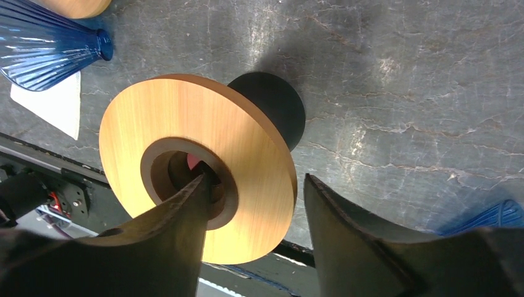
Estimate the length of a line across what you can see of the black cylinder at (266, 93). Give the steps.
Real span ≈ 7.7 cm
Opposite edges: (247, 73), (303, 131)
Span in pixels = √((303 − 247)² + (131 − 73)²) = 81 px
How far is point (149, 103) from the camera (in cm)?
13.0
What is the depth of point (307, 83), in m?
0.247
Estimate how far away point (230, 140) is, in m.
0.125
